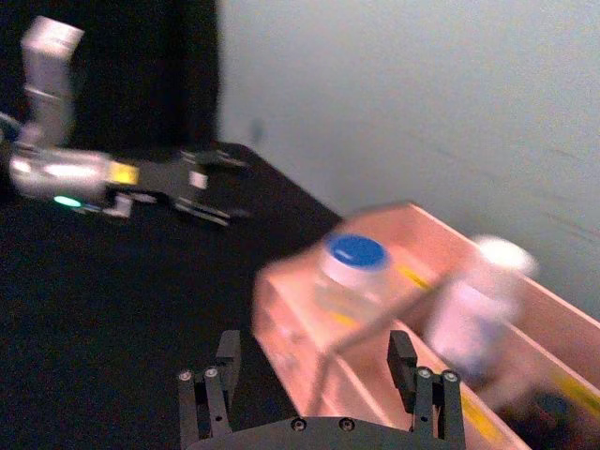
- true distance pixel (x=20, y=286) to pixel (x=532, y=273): 57.4 cm.
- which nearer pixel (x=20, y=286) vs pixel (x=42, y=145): Pixel (x=42, y=145).
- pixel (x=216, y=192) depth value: 68.3 cm.
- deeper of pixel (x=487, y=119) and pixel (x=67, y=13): Pixel (x=67, y=13).
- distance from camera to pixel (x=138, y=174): 39.0 cm.
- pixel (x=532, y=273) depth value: 39.4 cm.
